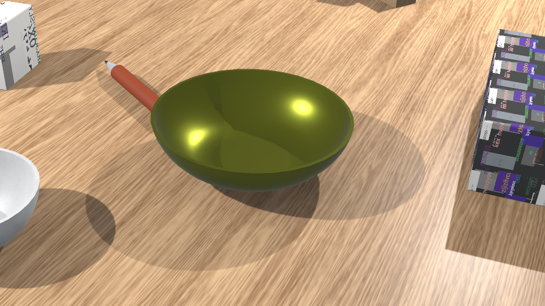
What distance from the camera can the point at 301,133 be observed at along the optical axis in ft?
2.25

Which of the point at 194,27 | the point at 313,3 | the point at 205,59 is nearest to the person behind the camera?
the point at 205,59

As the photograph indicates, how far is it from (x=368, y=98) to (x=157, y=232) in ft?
0.99

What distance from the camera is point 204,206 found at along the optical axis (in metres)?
0.60

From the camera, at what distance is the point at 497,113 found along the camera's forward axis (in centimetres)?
61.3

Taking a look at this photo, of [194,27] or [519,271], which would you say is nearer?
[519,271]

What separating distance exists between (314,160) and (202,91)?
13.1 centimetres

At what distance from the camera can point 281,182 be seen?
578mm

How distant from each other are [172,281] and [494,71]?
1.177 ft

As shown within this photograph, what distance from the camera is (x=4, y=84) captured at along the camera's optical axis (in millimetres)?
747

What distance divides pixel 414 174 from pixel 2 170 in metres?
0.35

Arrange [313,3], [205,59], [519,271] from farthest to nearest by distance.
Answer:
[313,3]
[205,59]
[519,271]

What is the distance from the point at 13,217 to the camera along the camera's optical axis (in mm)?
512

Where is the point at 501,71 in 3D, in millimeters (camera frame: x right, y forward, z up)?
(214, 680, 76)

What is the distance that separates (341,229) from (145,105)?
0.828 ft

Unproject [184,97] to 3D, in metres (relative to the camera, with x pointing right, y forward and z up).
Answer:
(-0.082, 0.682, 0.052)

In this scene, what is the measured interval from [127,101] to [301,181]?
0.786 ft

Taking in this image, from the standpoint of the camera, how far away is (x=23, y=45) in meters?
0.77

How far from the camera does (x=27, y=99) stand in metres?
0.74

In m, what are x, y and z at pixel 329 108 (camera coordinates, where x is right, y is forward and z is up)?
(0.053, 0.677, 0.042)

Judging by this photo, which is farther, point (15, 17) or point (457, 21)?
point (457, 21)

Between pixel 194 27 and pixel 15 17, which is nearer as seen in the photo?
pixel 15 17

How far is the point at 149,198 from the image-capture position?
2.003 feet
